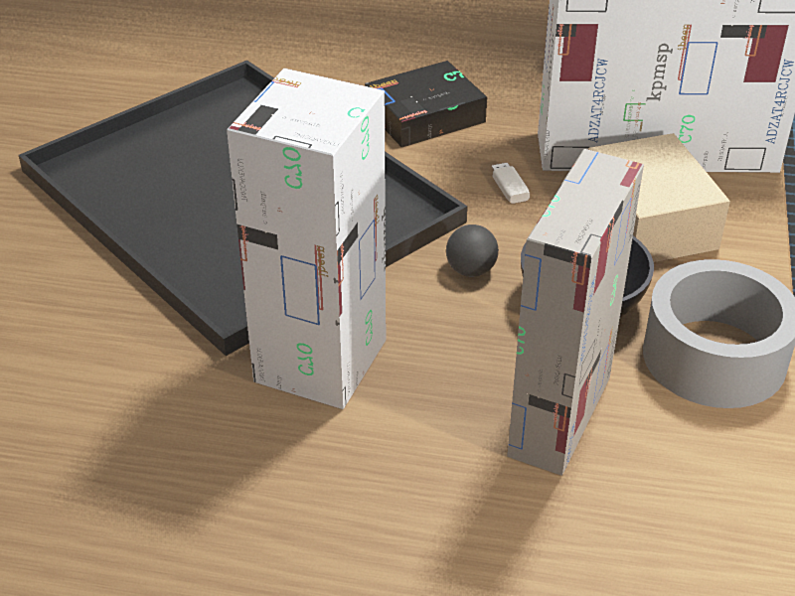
Measured from the camera, pixel <545, 157> is 41 in away.
The depth of the box @ <673, 198> is 37 in.
The nearer to the camera, of pixel <538, 363> and the ball @ <472, 250>, is pixel <538, 363>.
Depth-wise, pixel <479, 117> exceeds pixel <184, 501> by 12 in.
The straight-line distance between pixel <789, 38> and the ball @ <472, 250> is 12 in.
